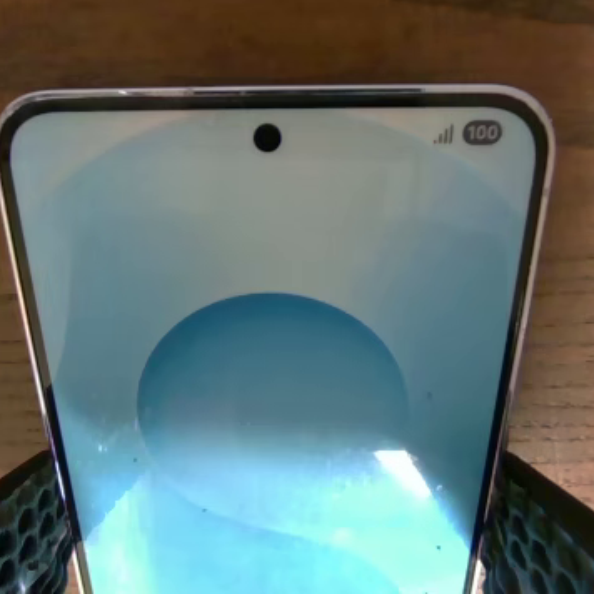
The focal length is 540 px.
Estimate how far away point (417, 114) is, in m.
0.064
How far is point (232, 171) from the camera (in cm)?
6.7
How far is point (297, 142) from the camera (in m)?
0.066
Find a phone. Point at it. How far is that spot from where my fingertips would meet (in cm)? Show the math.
Where the fingertips would meet: pixel (263, 486), depth ≈ 9.5 cm
Phone: pixel (274, 236), depth ≈ 7.0 cm
Ahead = object depth - fingertip depth = 7.0 - 9.5 = -2.5 cm
Right of the fingertips ≈ 0.2 cm
Down from the fingertips ≈ -4.1 cm
Straight-line distance = √(ahead² + right² + down²) = √((-2.5)² + 0.2² + (-4.1)²) = 4.8 cm
